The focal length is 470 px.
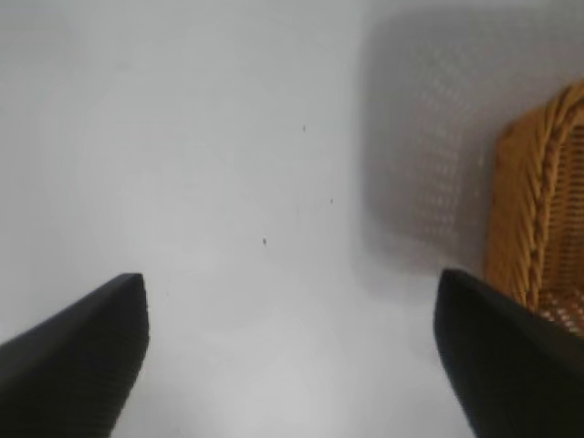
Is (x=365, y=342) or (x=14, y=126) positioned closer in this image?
(x=14, y=126)

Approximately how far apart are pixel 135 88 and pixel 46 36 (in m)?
0.052

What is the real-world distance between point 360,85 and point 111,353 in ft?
0.750

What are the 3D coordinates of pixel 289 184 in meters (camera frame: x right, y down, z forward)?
(-0.005, -0.014, 0.299)

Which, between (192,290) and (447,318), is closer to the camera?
(447,318)

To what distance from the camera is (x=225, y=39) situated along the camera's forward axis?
0.894 feet

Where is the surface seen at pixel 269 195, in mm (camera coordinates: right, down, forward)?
(-18, -7, 299)

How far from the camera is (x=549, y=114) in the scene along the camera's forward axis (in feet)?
0.738

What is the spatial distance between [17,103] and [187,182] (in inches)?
4.02

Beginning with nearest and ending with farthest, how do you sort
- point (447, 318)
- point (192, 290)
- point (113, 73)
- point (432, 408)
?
point (447, 318) → point (113, 73) → point (192, 290) → point (432, 408)

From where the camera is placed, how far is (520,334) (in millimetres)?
86

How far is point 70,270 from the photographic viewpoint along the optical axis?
295 mm

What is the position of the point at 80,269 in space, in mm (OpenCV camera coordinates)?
(-135, 39, 296)

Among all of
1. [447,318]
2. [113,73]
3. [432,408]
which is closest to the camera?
[447,318]

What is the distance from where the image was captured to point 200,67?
10.81 inches

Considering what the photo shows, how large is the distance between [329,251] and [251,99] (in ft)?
0.362

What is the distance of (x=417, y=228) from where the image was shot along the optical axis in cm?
31.7

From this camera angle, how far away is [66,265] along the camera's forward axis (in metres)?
0.294

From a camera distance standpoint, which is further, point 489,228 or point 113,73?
point 489,228

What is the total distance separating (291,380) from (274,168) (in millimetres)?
153

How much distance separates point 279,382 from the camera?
333 mm

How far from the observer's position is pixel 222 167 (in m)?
0.291

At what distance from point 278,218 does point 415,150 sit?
3.88 inches
